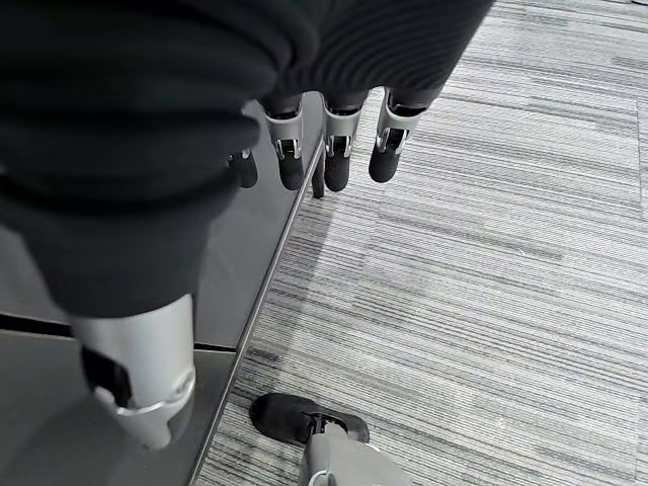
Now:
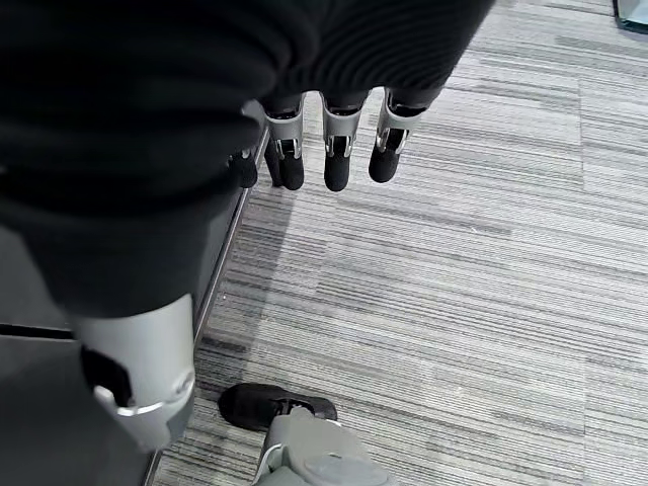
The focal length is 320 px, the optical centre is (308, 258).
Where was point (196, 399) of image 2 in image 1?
[229, 404]
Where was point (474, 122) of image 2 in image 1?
[524, 140]
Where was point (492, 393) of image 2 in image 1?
[536, 427]
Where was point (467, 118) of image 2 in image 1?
[517, 137]
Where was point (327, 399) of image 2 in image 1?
[359, 417]
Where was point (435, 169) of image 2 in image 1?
[482, 187]
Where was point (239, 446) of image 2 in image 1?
[268, 456]
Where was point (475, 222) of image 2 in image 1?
[523, 244]
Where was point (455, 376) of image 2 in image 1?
[496, 405]
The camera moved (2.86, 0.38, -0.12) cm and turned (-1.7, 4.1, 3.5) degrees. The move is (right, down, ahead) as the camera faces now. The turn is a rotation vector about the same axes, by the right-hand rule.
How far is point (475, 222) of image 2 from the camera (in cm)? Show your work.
Match in image 1: (523, 244)
Lens distortion: small
With the camera's turn undone = (523, 244) rotated by (1.7, -4.1, -3.5) degrees = (490, 223)
Parallax in x = 490 - 475 = 15 px
Pixels from centre = 490 - 308 = 182 px
Depth = (focal length × move right - pixels from centre × move ahead) / parallax = (320 × 2.86 - 182 × (-0.12)) / 15 = (915.2 - (-21.84)) / 15 = 937.04 / 15 = 62.5 cm
